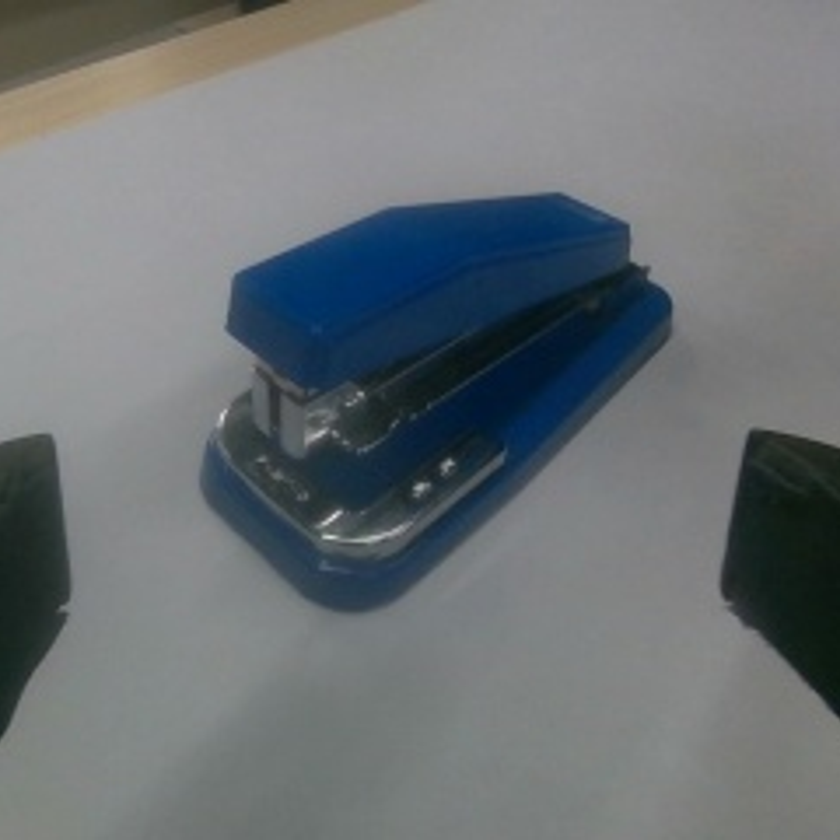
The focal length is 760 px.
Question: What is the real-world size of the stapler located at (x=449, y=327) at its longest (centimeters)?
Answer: 11.2

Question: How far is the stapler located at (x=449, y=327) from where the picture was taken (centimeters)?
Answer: 14.9

